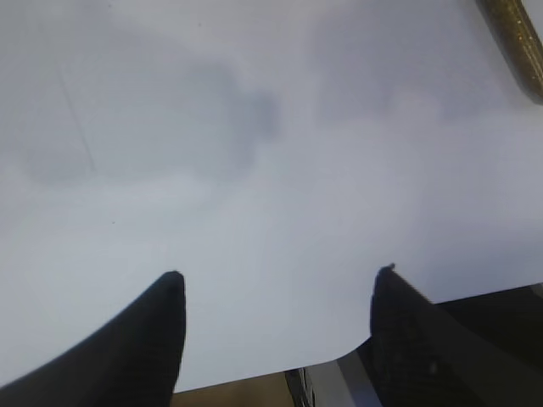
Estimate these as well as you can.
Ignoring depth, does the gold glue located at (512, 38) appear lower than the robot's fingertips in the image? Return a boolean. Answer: false
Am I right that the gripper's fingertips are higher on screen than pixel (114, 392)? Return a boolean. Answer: true
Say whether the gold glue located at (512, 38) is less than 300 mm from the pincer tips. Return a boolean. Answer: true
